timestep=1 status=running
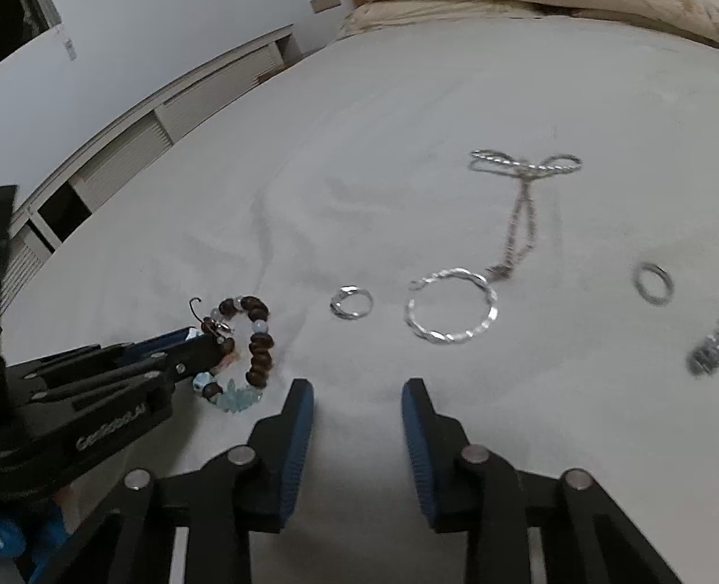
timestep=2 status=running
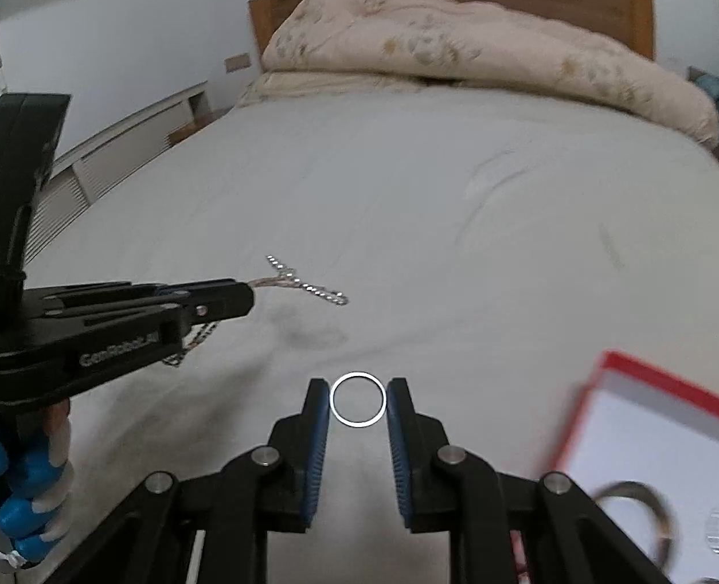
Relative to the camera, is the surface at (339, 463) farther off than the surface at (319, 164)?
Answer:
Nope
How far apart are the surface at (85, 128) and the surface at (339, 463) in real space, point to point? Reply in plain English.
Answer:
Just about 1627 millimeters.
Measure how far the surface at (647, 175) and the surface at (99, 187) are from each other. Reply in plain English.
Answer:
About 1837 millimeters.
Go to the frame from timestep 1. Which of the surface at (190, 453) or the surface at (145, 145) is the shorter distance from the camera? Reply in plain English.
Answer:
The surface at (190, 453), by the look of it.
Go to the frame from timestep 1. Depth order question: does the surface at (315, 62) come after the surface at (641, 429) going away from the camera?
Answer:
Yep
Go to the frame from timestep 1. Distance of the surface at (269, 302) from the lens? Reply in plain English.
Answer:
About 179 millimeters from the camera.
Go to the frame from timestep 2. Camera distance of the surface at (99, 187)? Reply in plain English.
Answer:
Estimated at 1197 millimeters.
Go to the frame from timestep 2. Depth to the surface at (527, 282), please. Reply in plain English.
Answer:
Depth: 286 millimeters.
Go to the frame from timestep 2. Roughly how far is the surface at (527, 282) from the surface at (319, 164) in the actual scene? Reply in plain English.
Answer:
Around 393 millimeters, point to point.
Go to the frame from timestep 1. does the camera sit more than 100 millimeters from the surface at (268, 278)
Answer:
Yep
